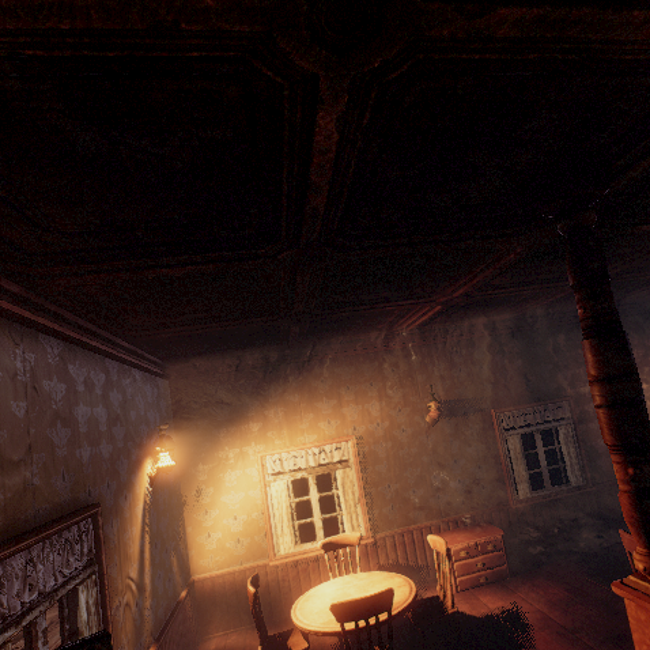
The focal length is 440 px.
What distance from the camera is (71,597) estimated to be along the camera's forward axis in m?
3.26

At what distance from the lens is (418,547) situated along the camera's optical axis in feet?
21.6

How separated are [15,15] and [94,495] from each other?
3.44 metres

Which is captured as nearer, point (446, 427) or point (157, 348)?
point (157, 348)

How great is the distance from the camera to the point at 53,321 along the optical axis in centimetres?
338

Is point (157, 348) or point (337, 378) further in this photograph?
point (337, 378)

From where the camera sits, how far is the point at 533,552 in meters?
6.72

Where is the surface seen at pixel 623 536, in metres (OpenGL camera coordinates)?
(2.97, -2.10, -3.93)

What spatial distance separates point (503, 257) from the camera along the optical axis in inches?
149

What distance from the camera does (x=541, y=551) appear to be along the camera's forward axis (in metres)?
6.73

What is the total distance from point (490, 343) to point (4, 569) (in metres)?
6.96

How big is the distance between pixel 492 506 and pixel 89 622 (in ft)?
19.5

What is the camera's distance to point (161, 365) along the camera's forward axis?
617 centimetres

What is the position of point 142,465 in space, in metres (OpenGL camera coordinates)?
(-2.02, -1.58, -4.95)

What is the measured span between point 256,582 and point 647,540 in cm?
411

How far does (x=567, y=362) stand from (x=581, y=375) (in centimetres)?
36

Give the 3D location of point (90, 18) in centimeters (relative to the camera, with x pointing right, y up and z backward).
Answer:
(-60, 79, -125)

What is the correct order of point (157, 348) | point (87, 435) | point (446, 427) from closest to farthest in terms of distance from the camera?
point (87, 435) → point (157, 348) → point (446, 427)

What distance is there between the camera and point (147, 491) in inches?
196

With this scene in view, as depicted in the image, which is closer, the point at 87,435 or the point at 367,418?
the point at 87,435

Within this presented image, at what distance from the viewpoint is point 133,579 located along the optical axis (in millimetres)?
4148

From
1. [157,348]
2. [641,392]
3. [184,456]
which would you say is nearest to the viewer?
[641,392]

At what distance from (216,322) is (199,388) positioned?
261cm
